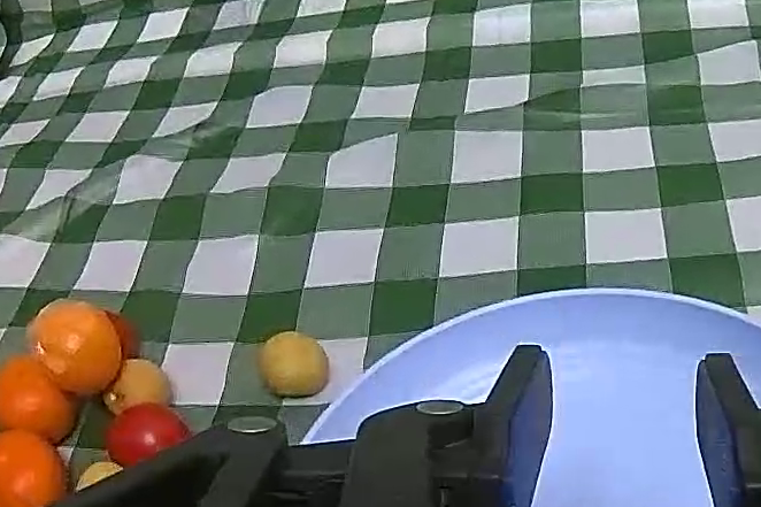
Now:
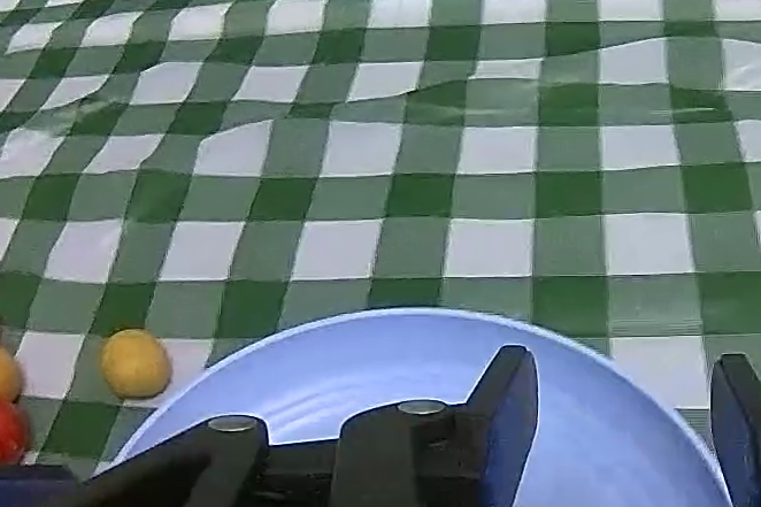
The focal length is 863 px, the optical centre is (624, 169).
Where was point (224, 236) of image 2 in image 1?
[365, 242]
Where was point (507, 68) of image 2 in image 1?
[613, 75]
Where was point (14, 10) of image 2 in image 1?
[104, 48]
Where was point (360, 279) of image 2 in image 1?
[507, 272]
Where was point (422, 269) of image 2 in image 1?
[563, 259]
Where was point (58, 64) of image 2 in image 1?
[162, 95]
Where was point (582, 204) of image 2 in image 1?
[703, 191]
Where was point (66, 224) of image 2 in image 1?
[198, 242]
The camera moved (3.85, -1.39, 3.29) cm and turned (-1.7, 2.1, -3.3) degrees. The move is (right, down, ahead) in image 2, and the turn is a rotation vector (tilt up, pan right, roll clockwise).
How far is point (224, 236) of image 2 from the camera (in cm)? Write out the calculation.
In image 1: (365, 242)
Lens distortion: too large to triangulate
Estimated depth ~ 33.9 cm
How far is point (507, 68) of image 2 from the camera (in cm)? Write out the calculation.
In image 1: (613, 75)
Lens distortion: small
Without the rotation = (613, 75) rotated by (1.7, -2.1, 3.3) degrees = (587, 48)
Shift in x = 587 - 507 = 80 px
Pixels from centre = 587 - 624 = -37 px
Depth = (focal length * move right - pixels from centre * move ahead) / shift = (863 * 3.85 - (-37) * 3.29) / 80 = (3322.55 - (-121.73)) / 80 = 3444.28 / 80 = 43.1 cm
